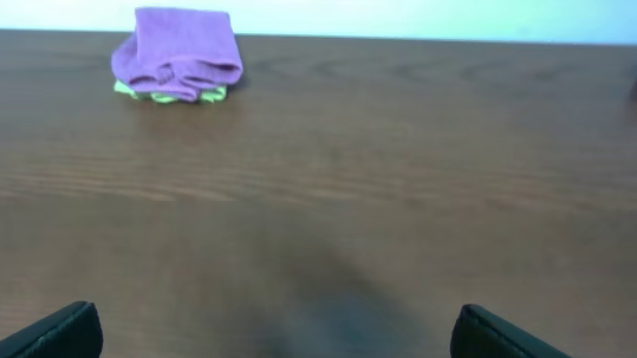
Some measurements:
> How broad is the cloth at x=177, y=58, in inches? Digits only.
6.4
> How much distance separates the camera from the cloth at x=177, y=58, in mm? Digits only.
445
